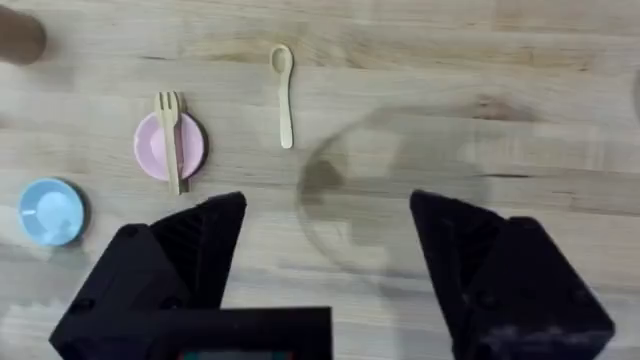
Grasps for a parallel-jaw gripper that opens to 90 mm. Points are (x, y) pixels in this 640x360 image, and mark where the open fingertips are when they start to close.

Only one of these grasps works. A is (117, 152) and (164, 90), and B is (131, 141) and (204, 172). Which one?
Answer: B

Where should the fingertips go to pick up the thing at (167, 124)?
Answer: [[152, 179], [196, 114]]

